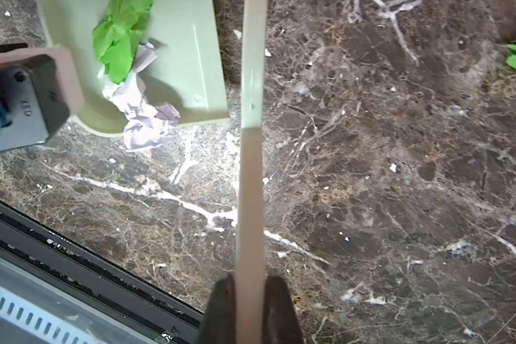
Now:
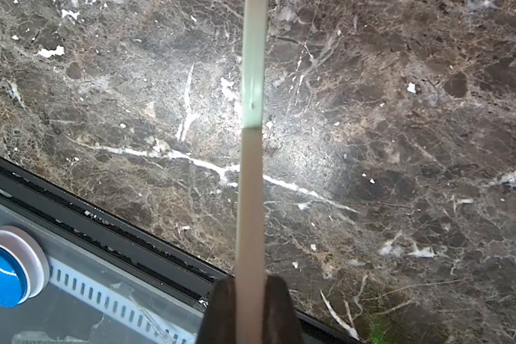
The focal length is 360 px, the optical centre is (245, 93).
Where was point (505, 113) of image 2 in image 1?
[458, 198]
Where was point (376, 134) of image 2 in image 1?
[357, 201]
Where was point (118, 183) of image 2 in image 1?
[95, 215]
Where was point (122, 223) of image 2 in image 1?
[90, 255]
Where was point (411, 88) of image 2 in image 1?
[393, 168]
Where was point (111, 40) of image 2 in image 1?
hidden
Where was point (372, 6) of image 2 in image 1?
[374, 96]
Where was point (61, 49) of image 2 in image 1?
hidden
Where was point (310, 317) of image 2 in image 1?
out of view
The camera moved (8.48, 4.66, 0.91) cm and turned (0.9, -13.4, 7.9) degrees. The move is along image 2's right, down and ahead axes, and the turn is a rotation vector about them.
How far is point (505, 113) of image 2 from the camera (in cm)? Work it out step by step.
Same point in image 1: (458, 198)
Lens distortion: small, but non-square pixels can throw off triangulation
Depth by eye ≈ 25.8 cm
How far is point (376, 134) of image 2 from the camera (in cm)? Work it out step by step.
Same point in image 1: (357, 201)
Lens distortion: small, but non-square pixels can throw off triangulation
Depth by eye ≈ 28.7 cm
